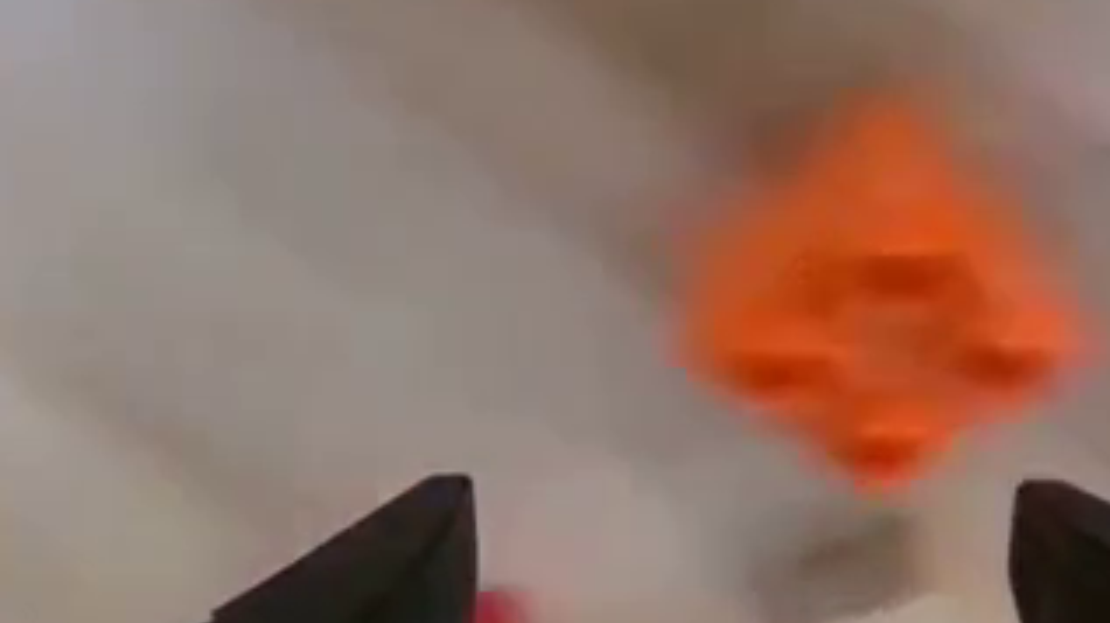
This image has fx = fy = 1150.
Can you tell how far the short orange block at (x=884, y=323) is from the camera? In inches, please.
4.8 in.

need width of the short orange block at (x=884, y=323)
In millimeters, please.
37 mm.

